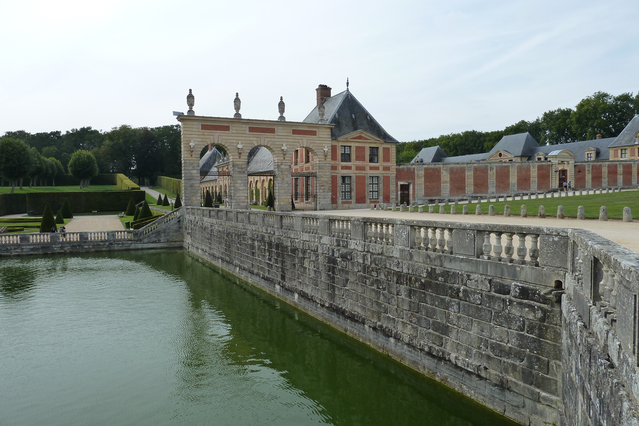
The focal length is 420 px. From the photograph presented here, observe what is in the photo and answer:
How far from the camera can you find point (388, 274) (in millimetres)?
7980

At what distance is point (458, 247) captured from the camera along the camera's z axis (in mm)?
6465

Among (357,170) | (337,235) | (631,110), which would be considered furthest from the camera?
(631,110)

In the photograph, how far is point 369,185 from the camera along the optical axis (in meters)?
31.7

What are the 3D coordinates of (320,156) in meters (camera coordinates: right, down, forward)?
(0.08, -3.82, 28.55)

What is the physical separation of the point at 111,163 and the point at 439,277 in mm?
75590

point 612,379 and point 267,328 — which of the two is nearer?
point 612,379

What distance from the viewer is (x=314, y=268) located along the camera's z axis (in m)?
10.5

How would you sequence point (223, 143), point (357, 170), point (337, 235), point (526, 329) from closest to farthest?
point (526, 329), point (337, 235), point (223, 143), point (357, 170)

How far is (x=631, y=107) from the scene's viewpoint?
57.5 meters

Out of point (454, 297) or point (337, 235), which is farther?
point (337, 235)

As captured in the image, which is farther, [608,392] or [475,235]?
[475,235]

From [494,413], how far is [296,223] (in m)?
6.75

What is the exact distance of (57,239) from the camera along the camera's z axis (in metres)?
22.0

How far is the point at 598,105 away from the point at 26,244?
220 feet

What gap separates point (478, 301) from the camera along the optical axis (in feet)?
20.0

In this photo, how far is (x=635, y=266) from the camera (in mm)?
2768

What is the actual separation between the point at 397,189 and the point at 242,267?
808 inches

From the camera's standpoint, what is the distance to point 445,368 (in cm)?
669

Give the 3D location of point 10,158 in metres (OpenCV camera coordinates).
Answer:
(-32.47, -5.70, 44.41)

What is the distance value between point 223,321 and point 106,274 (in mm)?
8046

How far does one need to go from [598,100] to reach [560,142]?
26.3 ft

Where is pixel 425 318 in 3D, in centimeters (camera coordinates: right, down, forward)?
(178, 177, 707)
